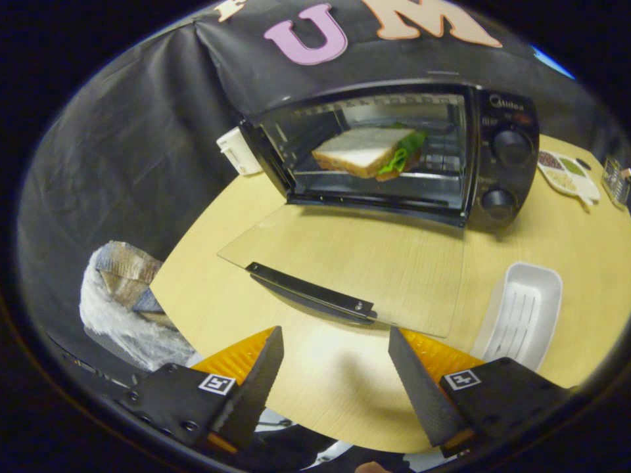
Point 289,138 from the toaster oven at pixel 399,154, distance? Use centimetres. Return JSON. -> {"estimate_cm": 16.7}
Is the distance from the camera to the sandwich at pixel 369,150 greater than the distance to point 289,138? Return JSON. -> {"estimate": false}
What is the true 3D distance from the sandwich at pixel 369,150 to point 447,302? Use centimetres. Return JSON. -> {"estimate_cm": 21.5}
